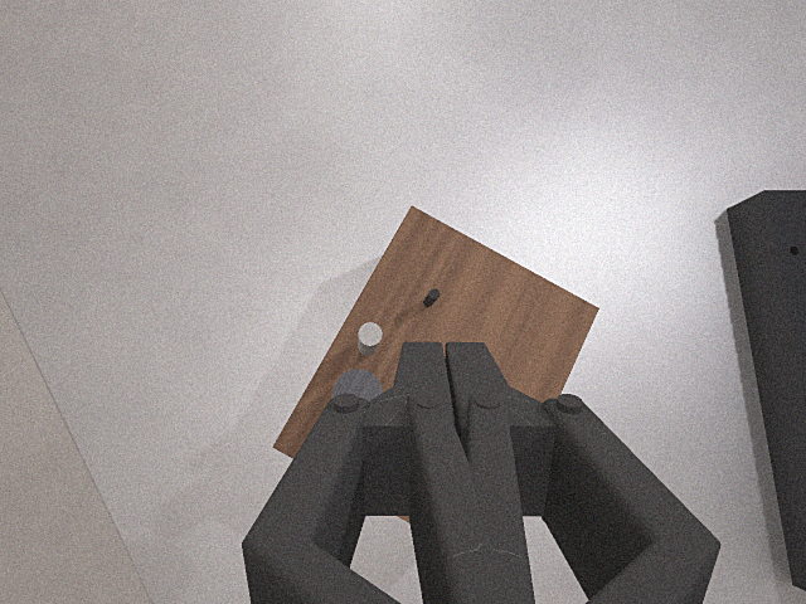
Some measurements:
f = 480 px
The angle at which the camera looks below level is 78°.
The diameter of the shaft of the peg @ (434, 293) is 0.4 centimeters.
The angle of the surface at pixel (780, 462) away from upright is 0°.
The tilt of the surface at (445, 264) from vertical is 90°.
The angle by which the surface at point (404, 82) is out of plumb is 90°.
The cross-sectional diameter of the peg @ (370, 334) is 0.8 centimeters.
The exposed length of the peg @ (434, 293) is 1.8 centimeters.
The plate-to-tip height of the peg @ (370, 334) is 4.3 centimeters.
